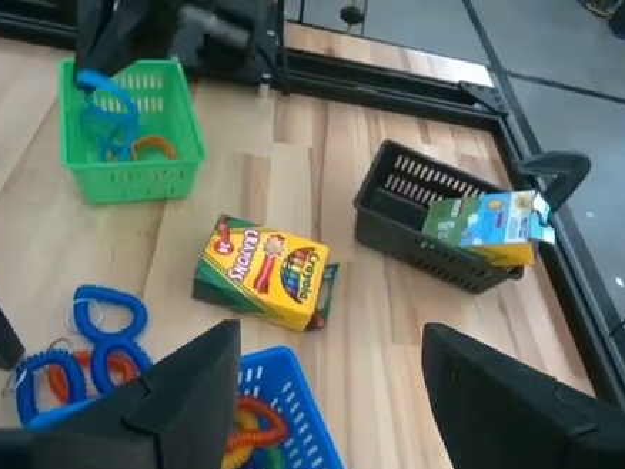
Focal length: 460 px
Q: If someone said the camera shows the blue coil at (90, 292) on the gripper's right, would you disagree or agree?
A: disagree
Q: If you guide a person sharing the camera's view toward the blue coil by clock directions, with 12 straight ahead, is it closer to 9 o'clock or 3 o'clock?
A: 9 o'clock
